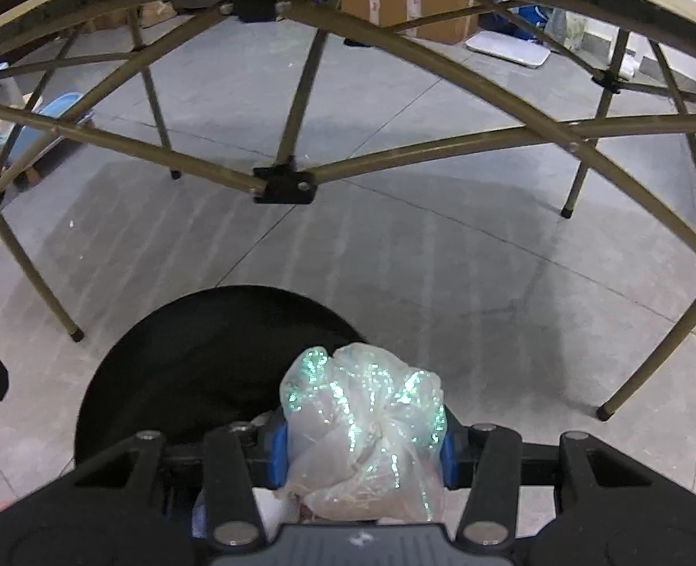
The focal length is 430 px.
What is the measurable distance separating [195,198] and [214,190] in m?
0.042

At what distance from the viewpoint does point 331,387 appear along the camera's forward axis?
0.111m

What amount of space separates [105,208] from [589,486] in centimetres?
97.7

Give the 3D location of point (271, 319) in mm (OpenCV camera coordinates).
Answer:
(-59, 27, 324)

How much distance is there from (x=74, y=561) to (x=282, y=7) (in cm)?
25.6

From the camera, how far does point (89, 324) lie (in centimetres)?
62.3

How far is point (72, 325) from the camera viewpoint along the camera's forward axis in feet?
1.914

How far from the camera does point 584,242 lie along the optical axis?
723mm

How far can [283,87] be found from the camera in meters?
1.155

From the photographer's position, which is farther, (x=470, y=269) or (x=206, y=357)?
(x=470, y=269)

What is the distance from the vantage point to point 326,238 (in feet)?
2.393

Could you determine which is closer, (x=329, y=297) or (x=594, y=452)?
(x=594, y=452)

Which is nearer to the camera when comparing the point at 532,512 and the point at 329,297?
the point at 532,512

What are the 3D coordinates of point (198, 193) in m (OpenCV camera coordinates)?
(-0.308, -0.187, 0.829)

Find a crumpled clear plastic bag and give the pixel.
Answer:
(367, 427)

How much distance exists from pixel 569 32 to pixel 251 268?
1665 mm

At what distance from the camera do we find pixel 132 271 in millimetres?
697

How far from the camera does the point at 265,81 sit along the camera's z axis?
119.1 cm
